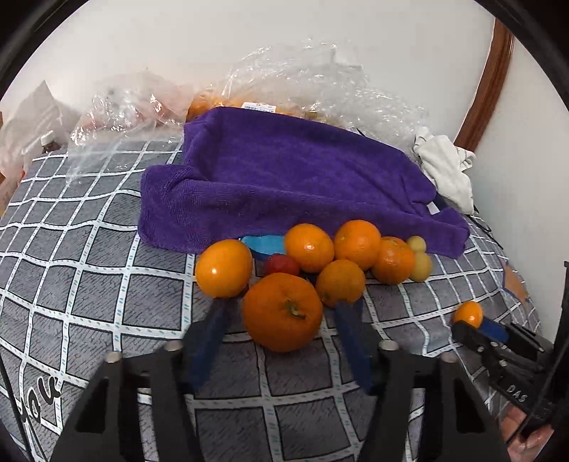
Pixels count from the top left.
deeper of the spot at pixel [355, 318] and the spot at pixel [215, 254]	The spot at pixel [215, 254].
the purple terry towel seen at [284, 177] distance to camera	222 mm.
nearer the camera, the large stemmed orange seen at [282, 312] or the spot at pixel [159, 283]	The large stemmed orange seen at [282, 312].
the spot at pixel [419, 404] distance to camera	99 mm.
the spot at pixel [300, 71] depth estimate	319 mm.
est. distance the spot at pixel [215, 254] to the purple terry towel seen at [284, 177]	137 mm.
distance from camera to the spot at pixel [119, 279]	111 mm.
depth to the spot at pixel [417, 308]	155 mm.
